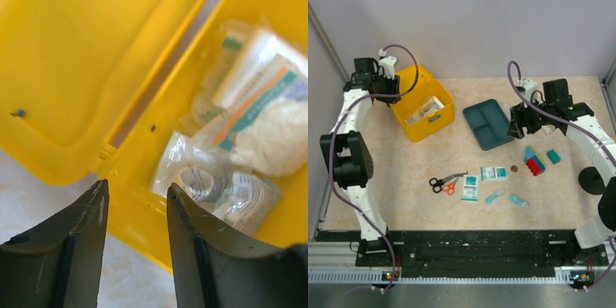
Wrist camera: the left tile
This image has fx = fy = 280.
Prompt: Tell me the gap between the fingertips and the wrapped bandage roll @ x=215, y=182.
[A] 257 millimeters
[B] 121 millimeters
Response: [B]

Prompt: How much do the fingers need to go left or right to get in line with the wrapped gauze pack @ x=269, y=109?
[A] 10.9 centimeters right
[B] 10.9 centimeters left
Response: [A]

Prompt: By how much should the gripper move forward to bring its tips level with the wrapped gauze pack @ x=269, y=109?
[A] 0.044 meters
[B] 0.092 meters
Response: [B]

